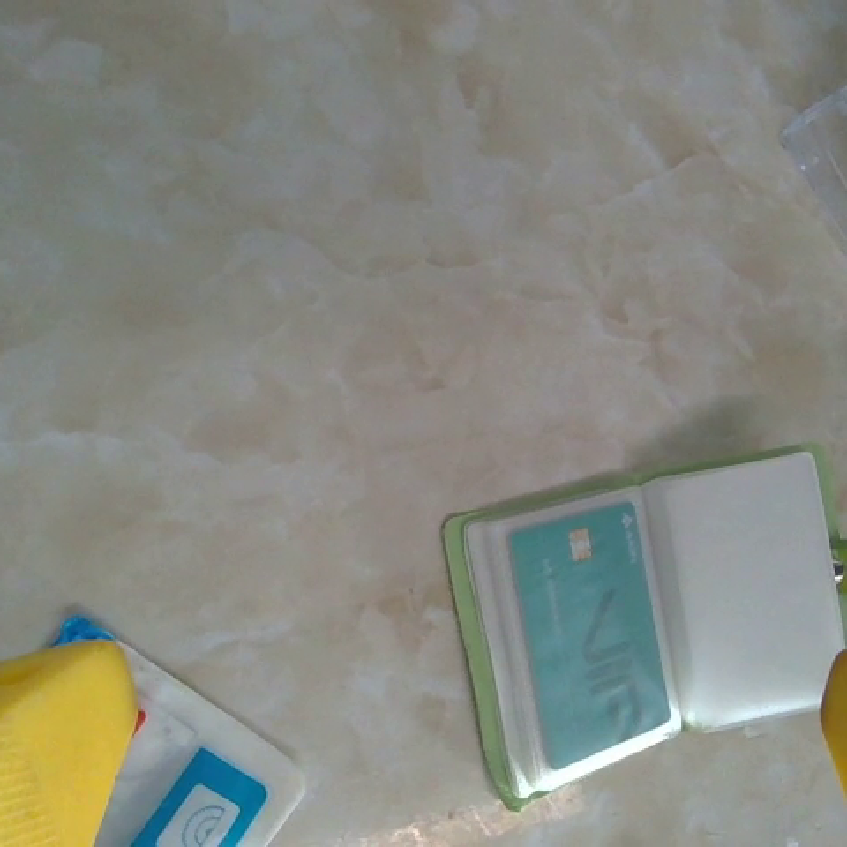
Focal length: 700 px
Report the longest visible dimension of the bare white page. [cm] -> 9.6 cm.
Camera distance of the holder (cm)? -> 23.9 cm.
Planning a pinch grasp on the bare white page: how wide is it (cm)? -> 6.8 cm.
Find the distance between the teal credit card seen at column 590, row 636 and the holder seen at column 477, row 671. [cm] -> 4.3 cm.
Checking: how far is the bare white page from my camera right now (cm)? -> 26.3 cm.
